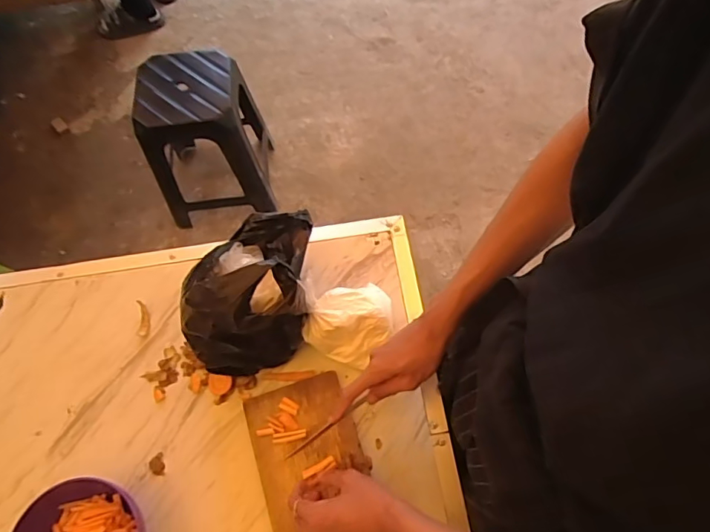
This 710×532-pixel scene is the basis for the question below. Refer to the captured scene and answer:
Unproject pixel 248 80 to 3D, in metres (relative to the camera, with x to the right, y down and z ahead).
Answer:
(-0.409, -0.710, 1.893)

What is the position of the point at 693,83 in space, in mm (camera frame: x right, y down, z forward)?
(168, -91, 246)

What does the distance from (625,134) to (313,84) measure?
172.4 centimetres

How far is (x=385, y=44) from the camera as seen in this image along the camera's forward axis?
1951 millimetres

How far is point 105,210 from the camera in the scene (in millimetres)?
1675

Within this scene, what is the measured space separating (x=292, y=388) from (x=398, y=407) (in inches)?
5.80

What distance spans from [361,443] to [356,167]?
1.181m

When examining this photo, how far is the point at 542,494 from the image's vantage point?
374 mm

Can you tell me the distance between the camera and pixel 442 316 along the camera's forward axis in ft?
1.809

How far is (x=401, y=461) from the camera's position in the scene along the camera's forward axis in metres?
0.643

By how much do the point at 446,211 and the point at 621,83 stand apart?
1332 mm

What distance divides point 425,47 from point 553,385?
1823mm

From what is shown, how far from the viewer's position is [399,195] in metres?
1.651

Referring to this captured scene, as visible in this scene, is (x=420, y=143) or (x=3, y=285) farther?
(x=420, y=143)

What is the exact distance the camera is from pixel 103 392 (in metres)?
0.697

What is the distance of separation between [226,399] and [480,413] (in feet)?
1.246

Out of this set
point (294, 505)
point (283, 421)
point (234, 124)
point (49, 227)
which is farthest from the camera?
point (49, 227)

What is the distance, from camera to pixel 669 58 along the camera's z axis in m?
0.261

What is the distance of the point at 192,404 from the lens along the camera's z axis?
2.243 feet

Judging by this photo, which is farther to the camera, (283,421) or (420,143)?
(420,143)

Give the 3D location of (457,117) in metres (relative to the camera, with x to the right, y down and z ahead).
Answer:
(0.367, -0.533, 1.777)

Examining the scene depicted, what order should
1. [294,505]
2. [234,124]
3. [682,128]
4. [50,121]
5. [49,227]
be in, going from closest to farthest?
[682,128], [294,505], [234,124], [49,227], [50,121]

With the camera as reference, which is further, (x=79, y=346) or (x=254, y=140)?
(x=254, y=140)
